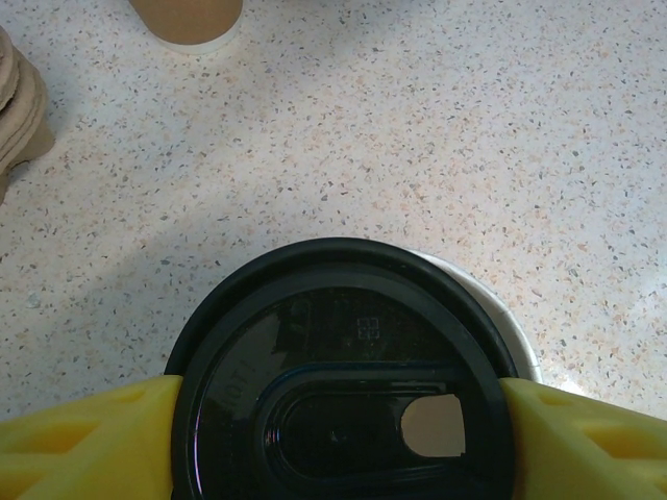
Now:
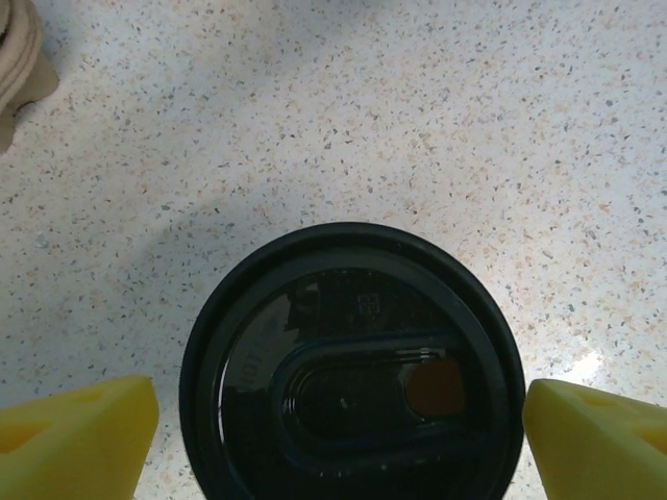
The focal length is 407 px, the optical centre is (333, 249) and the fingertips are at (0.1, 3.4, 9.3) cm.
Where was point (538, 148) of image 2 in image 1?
[518, 195]
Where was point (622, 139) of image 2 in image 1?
[590, 185]
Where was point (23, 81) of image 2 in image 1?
[26, 143]
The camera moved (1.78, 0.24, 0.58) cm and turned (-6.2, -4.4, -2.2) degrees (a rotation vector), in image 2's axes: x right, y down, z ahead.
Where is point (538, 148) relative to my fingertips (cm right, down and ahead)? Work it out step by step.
Same point in image 1: (518, 195)
Lens distortion: small
Corrected for the turn = (518, 195) rotated by (6.2, 4.4, 2.2) degrees = (564, 155)
Shift in x = 564 − 538 = 26 px
Pixels from centre = 564 − 333 = 231 px
Depth = (focal length × move right − pixels from centre × move ahead) / shift = (407 × 1.78 − 231 × 0.58) / 26 = (724.46 − 133.98) / 26 = 590.48 / 26 = 22.7 cm
Right of the camera = (x − centre x) × depth / focal length = (538 − 333) × 22.7 / 407 = 11.4 cm
Down from the camera = (y − centre y) × depth / focal length = (148 − 249) × 22.7 / 407 = -5.6 cm
Offset = (right, down, depth) − fingertips = (11.4, -5.6, 22.7) − (0.1, 3.4, 9.3) = (11.3, -9.0, 13.4) cm
Is that point where the fingertips would close? no
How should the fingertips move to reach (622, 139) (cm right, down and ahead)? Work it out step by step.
Same point in image 1: (590, 185)
Lens distortion: small
Corrected for the turn = (590, 185) rotated by (6.2, 4.4, 2.2) degrees = (646, 145)
Shift in x = 646 − 622 = 24 px
Pixels from centre = 646 − 333 = 313 px
Depth = (focal length × move right − pixels from centre × move ahead) / shift = (407 × 1.78 − 313 × 0.58) / 24 = (724.46 − 181.54) / 24 = 542.92 / 24 = 22.6 cm
Right of the camera ≈ 16.3 cm
Down from the camera ≈ -6.2 cm
Offset = (right, down, depth) − fingertips = (16.3, -6.2, 22.6) − (0.1, 3.4, 9.3) = (16.2, -9.6, 13.3) cm
Is that point where the fingertips would close? no
